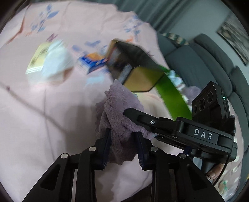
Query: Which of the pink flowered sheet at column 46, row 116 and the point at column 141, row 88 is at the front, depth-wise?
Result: the pink flowered sheet at column 46, row 116
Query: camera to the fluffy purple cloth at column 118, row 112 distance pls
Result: It's 0.117 meters away.
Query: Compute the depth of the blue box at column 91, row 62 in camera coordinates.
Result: 0.225 meters.
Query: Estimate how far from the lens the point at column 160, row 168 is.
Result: 0.053 meters or so.
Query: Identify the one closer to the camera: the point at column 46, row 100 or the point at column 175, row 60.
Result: The point at column 46, row 100 is the nearer one.
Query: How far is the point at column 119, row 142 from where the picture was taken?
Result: It's 0.108 meters away.
